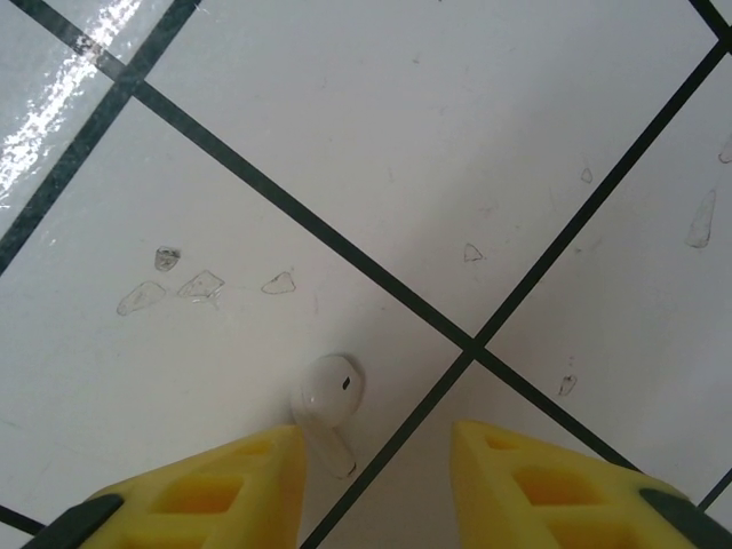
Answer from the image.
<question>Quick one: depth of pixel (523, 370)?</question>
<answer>Roughly 12.1 cm</answer>
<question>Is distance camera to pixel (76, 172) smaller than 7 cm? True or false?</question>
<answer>False</answer>
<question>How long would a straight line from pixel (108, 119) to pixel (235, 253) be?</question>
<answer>Roughly 3.7 cm</answer>
